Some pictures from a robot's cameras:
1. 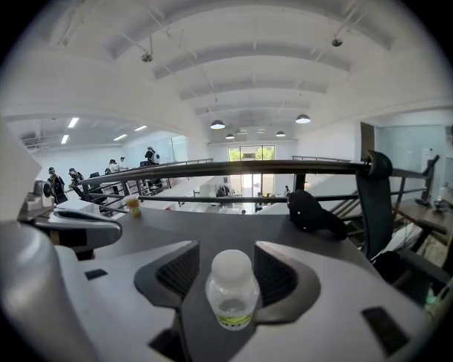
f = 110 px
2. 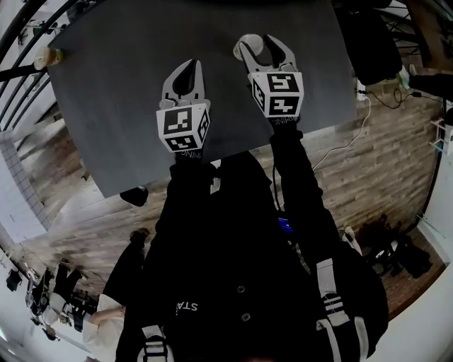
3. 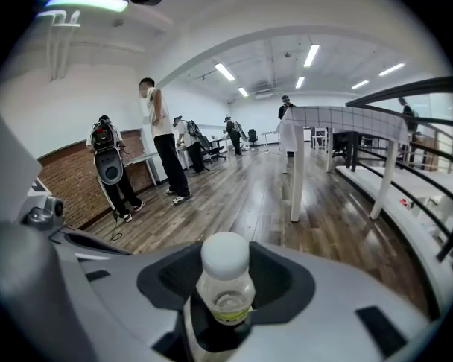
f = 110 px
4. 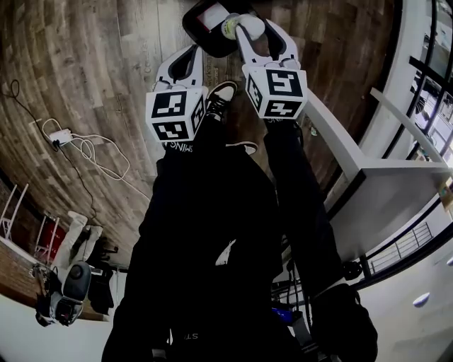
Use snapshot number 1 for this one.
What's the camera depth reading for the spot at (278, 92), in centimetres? 354.0
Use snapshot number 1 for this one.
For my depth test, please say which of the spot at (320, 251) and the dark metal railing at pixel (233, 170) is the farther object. dark metal railing at pixel (233, 170)
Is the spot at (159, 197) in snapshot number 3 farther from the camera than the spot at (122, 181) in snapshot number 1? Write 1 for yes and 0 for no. 1
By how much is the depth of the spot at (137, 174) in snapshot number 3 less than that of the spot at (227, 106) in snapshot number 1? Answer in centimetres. 270.1
